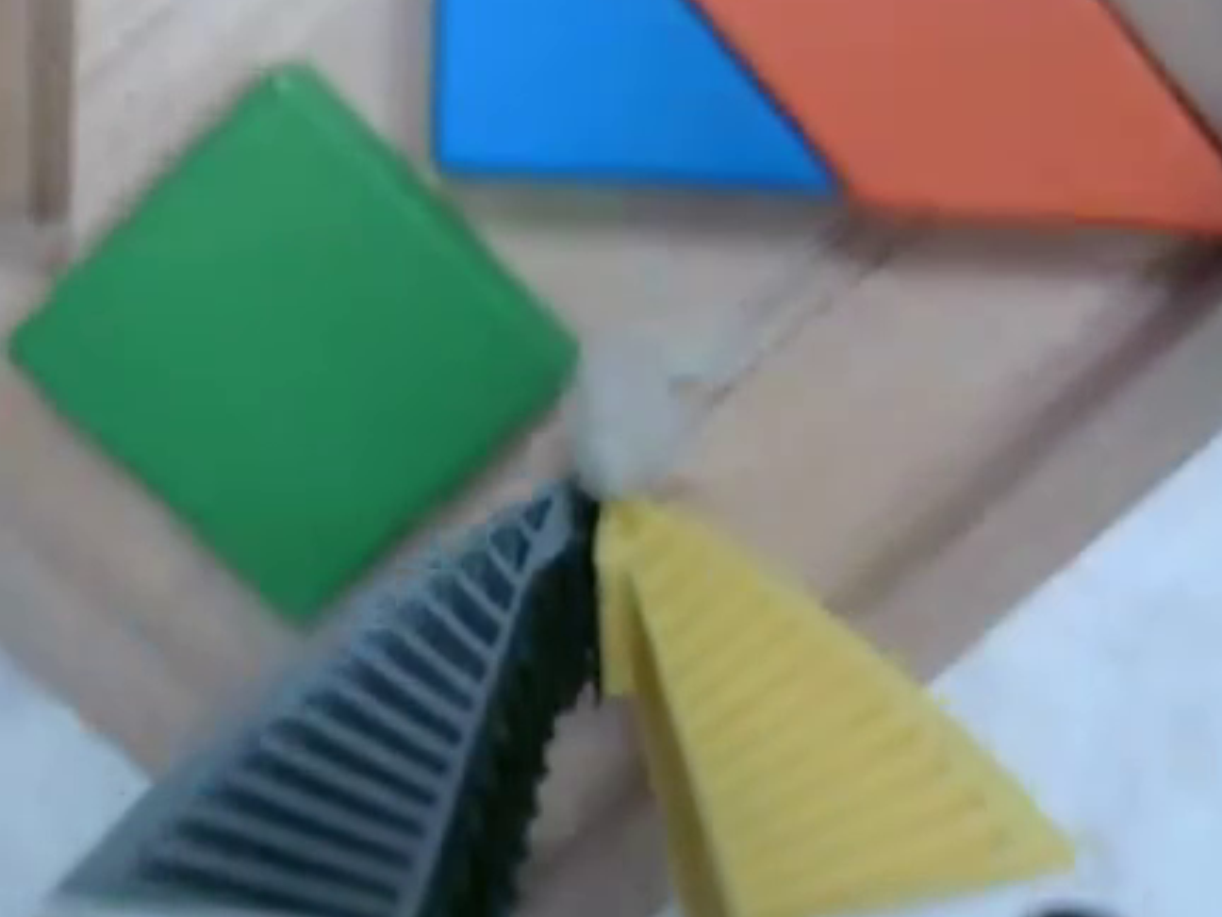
**Question:** A person stands across from the camera looking straight at it. To that person, is the light blue triangle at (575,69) on the left or right side of the green square?
**Answer:** left

**Question:** From the camera's view, which way should the green square be slid if it is meant to get closer to the light blue triangle sideways: left or right?
**Answer:** right

**Question:** Would cropping away the left half of the photo leave the part of the square wooden tray at (940,408) in it?
**Answer:** yes

